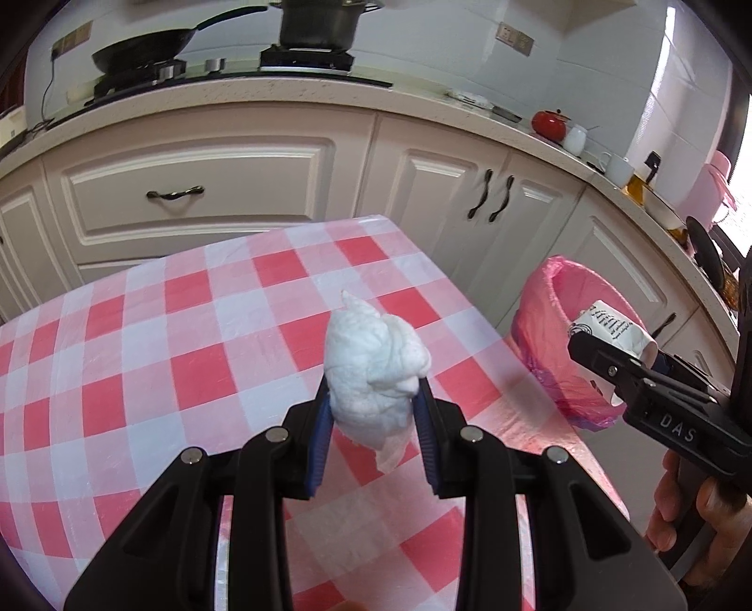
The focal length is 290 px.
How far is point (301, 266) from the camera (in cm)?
33.8
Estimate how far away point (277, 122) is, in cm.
38.6
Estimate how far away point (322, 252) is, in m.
0.364
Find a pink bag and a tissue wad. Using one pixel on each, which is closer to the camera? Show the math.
Pink bag: pixel (562, 287), depth ≈ 40.0 cm
Tissue wad: pixel (377, 357), depth ≈ 11.1 cm
Comparison: 11.1 < 40.0
Closer to the camera: tissue wad
